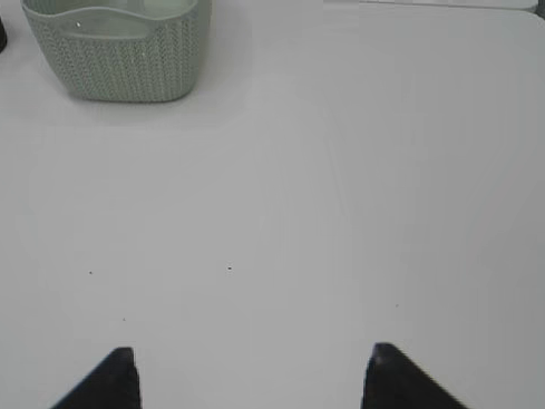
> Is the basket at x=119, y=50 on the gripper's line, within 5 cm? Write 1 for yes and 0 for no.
0
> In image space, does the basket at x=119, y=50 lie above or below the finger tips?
above
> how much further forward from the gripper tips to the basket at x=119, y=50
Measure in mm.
387 mm
